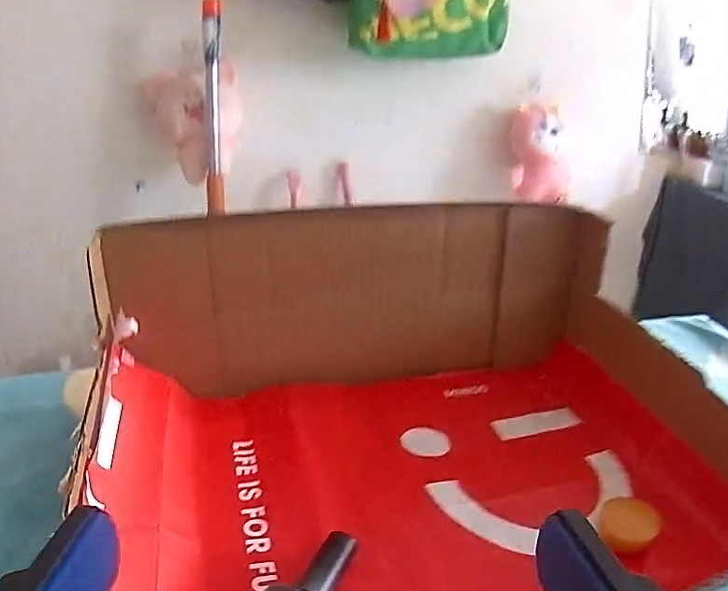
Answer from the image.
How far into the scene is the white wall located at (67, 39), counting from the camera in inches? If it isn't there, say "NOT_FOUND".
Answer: It's 40.1 inches away.
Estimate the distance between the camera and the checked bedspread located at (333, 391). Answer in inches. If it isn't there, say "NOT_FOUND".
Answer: NOT_FOUND
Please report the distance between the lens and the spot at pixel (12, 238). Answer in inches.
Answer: Approximately 45.5 inches.
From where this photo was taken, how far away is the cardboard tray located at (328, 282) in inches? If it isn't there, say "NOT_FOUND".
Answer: Roughly 15.6 inches from the viewpoint.
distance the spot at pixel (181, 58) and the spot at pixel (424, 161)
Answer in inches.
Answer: Approximately 22.6 inches.
